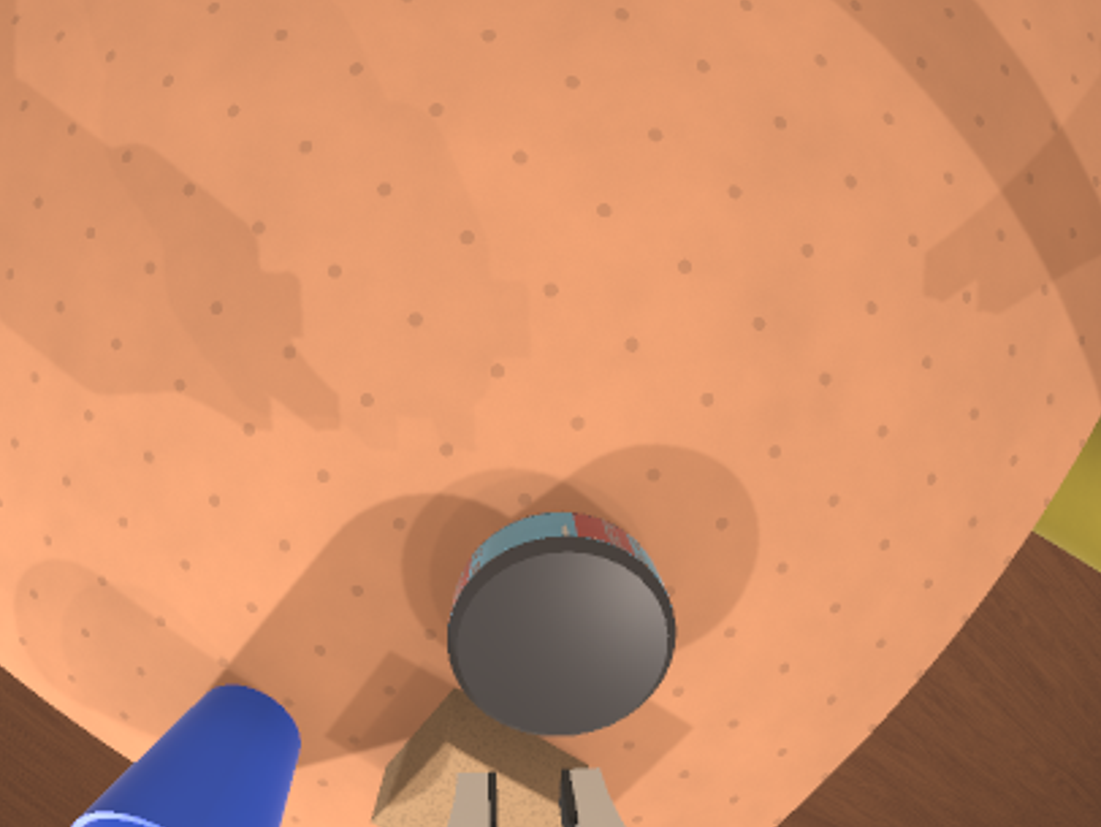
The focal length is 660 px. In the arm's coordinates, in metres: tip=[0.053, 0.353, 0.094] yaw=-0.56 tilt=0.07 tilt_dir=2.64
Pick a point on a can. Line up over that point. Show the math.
Can: at (559, 624)
Where the gripper would land: (527, 616)
Offset right in the picture ≈ 0.012 m
Offset up in the picture ≈ -0.004 m
Picture right, in the arm's axes = (cos(yaw), sin(yaw)) = (cos(-0.56), sin(-0.56)) = (0.847, -0.531)
Picture up, in the arm's axes = (-sin(yaw), cos(yaw)) = (0.531, 0.847)
Move = offset right × picture right + offset up × picture up = 0.012 × (0.847, -0.531) + (-0.004) × (0.531, 0.847) = (0.008, -0.010) m
New position = tip + move = (0.053, 0.353) + (0.008, -0.010) = (0.061, 0.343) m
Length of the move = √(0.008² + (-0.010)²) = 0.013 m
Lined up to begin with (within 0.02 m)? 0.013 < 0.02, so yes
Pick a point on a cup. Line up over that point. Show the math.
Cup: at (202, 803)
Where the gripper would land: (527, 616)
Offset right in the picture ≈ -0.114 m
Offset up in the picture ≈ -0.055 m
Picture right, in the arm's axes = (cos(yaw), sin(yaw)) = (cos(-0.56), sin(-0.56)) = (0.847, -0.531)
Picture up, in the arm's axes = (-sin(yaw), cos(yaw)) = (0.531, 0.847)
Move = offset right × picture right + offset up × picture up = -0.114 × (0.847, -0.531) + (-0.055) × (0.531, 0.847) = (-0.126, 0.014) m
New position = tip + move = (0.053, 0.353) + (-0.126, 0.014) = (-0.073, 0.367) m
Length of the move = √((-0.126)² + 0.014²) = 0.127 m
Lined up to begin with (within 0.02 m)? 0.127 ≥ 0.02, so no
